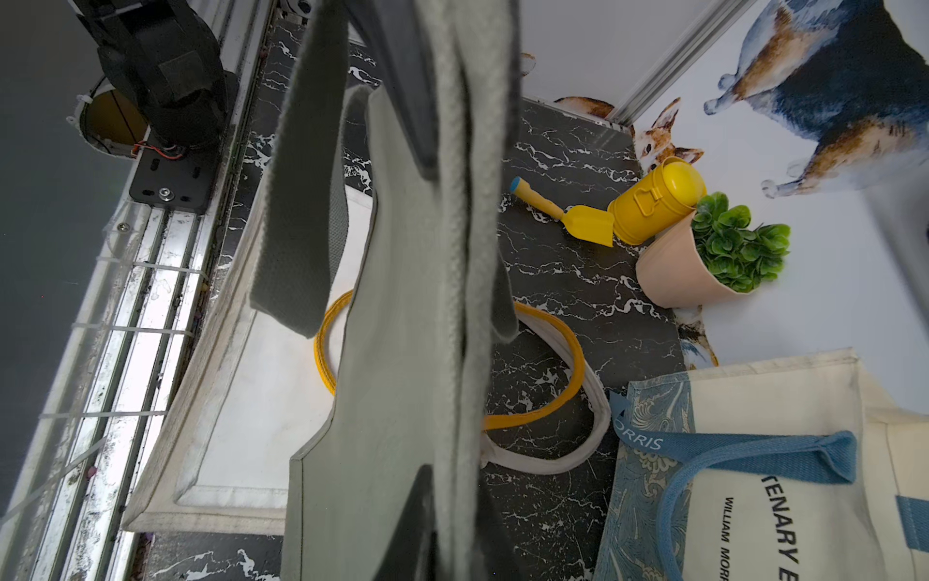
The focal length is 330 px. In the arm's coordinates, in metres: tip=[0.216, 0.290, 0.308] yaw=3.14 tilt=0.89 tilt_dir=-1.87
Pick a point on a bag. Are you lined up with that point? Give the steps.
Bag: at (801, 505)
Spot straight below the gripper: (360, 445)
Offset right in the image: about 0.353 m
Offset up in the image: about -0.038 m
Image right, in the arm's axes = (cos(yaw), sin(yaw)) = (cos(3.14), sin(3.14)) = (-1.000, 0.002)
Image up, in the arm's axes = (-sin(yaw), cos(yaw)) = (-0.002, -1.000)
Move = offset right * image right + offset up * image up = 0.353 * (-1.000, 0.002) + (-0.038) * (-0.002, -1.000) = (-0.353, 0.039) m
Goal = tip + move = (0.216, 0.290) + (-0.353, 0.039) = (-0.137, 0.329) m
Length of the move = sqrt((-0.353)^2 + 0.039^2) = 0.355 m
Lined up (within 0.02 m)? 0.355 >= 0.02, so no
